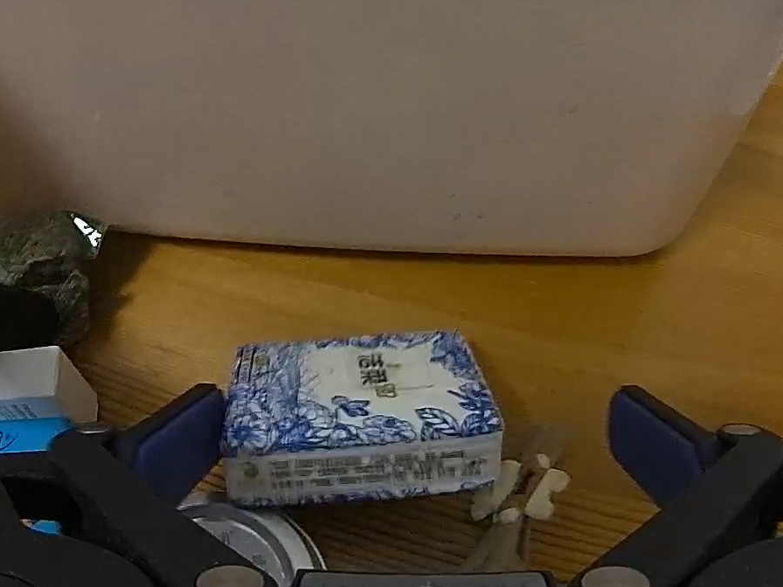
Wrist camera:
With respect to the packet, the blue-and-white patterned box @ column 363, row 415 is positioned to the right in the frame.
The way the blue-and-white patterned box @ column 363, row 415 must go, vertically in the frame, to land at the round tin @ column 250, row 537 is down.
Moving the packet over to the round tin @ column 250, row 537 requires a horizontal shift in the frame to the right.
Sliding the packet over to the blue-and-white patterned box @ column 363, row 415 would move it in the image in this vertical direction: down.
